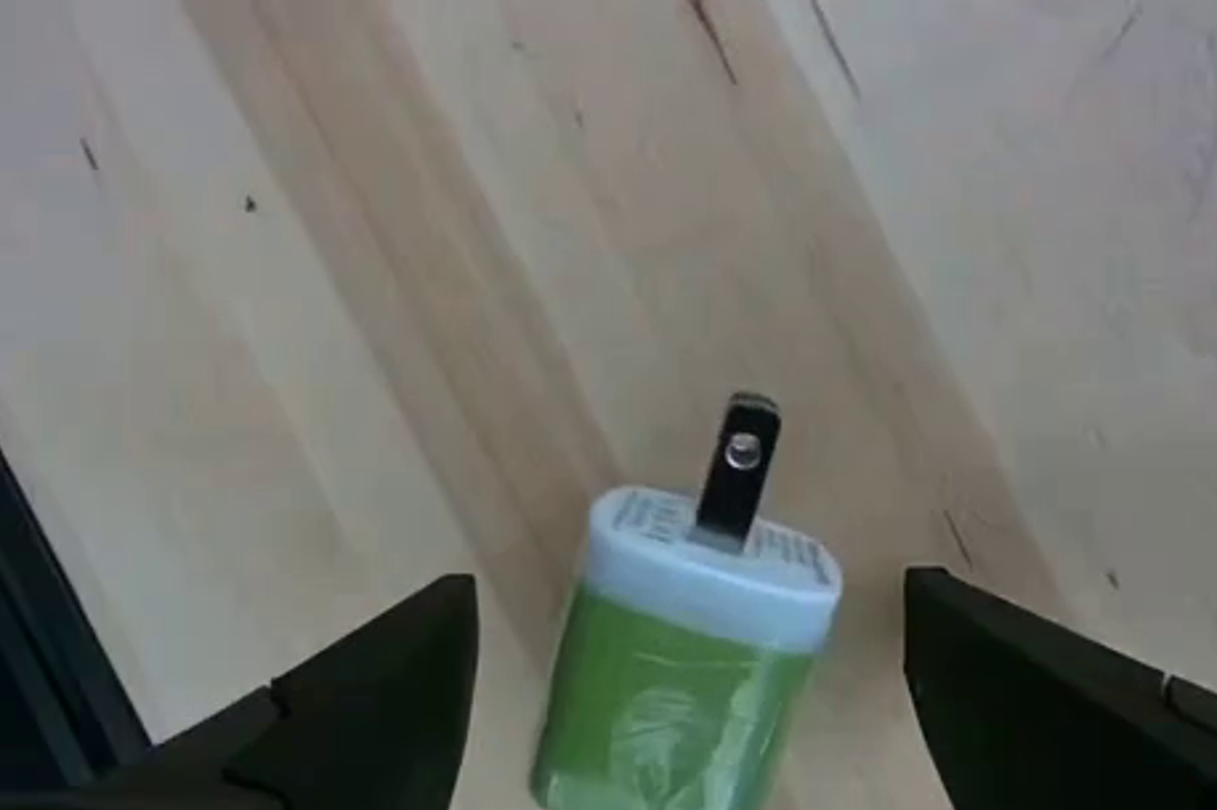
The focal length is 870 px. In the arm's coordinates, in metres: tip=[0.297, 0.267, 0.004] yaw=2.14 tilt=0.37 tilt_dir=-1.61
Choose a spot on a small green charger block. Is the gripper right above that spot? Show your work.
Small green charger block: at (700, 620)
Where the gripper would land: (712, 616)
Error right in the picture ≈ 0.003 m
Error up in the picture ≈ 0.004 m
Picture right, in the arm's axes = (cos(yaw), sin(yaw)) = (cos(2.14), sin(2.14)) = (-0.539, 0.842)
Picture up, in the arm's axes = (-sin(yaw), cos(yaw)) = (-0.842, -0.539)
Move = error right × picture right + error up × picture up = 0.003 × (-0.539, 0.842) + 0.004 × (-0.842, -0.539) = (-0.005, 0.000) m
New position = tip + move = (0.297, 0.267) + (-0.005, 0.000) = (0.292, 0.267) m
Length of the move = √((-0.005)² + 0.000²) = 0.005 m
Lined up (within 0.02 m)? 0.005 < 0.02, so yes
